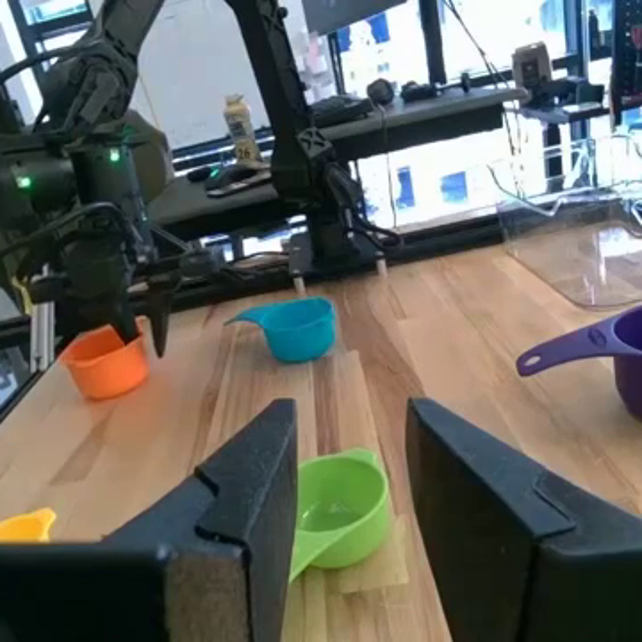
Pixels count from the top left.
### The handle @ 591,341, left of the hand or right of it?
Right.

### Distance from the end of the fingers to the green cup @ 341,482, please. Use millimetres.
250 millimetres.

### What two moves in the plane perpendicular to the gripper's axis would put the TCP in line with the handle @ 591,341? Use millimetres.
Right 172 millimetres / down 85 millimetres.

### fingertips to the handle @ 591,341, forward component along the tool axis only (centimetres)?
24.6 centimetres.

